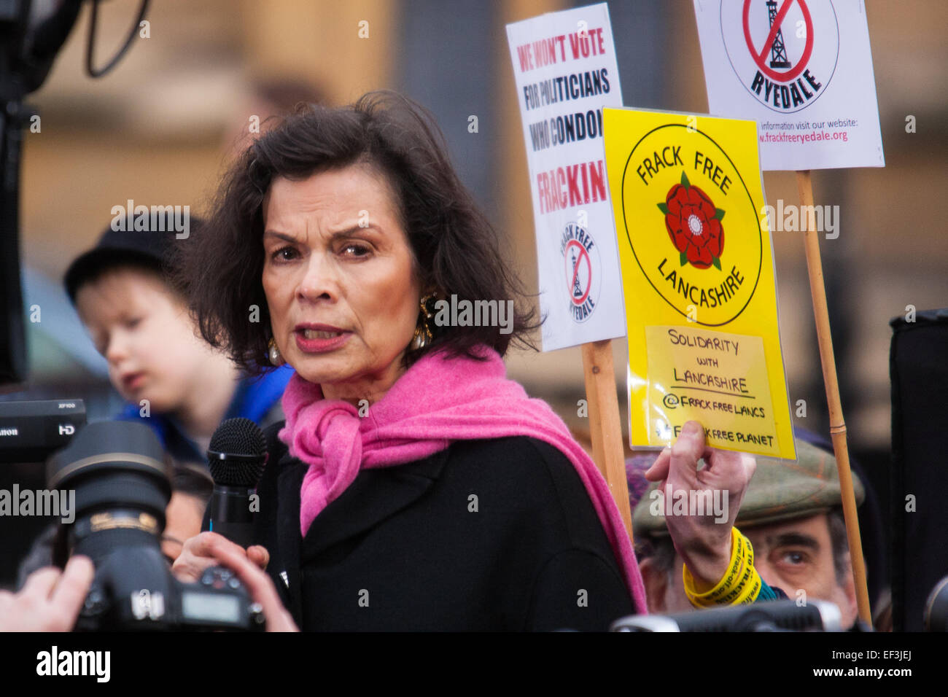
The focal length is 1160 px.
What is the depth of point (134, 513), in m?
1.40
